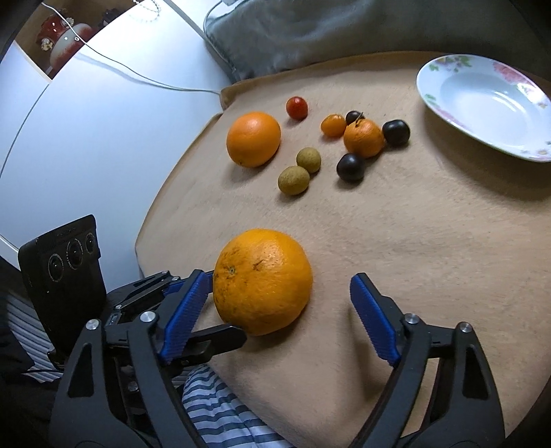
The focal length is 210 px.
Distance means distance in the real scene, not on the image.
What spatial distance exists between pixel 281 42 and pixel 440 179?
0.34 metres

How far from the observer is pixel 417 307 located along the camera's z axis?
98mm

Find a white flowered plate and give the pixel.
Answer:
(448, 103)

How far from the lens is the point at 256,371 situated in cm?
13.0

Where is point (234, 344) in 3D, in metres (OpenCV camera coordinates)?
(-0.025, 0.072, 0.104)

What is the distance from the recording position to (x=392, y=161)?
0.16 meters

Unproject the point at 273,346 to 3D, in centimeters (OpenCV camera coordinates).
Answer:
(-0.2, 9.4, 13.5)

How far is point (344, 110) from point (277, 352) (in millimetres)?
259

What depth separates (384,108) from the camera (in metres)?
0.19

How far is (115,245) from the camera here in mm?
347

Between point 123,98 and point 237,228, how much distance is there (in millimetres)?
364

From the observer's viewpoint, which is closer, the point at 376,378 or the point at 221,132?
the point at 376,378

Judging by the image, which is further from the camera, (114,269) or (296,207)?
(114,269)

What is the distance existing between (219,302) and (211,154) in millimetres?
297

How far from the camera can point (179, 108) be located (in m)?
0.38

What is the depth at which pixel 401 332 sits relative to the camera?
0.203 feet

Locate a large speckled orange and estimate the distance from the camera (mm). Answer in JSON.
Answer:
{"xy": [262, 281], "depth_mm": 114}

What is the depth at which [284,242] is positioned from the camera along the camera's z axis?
130mm
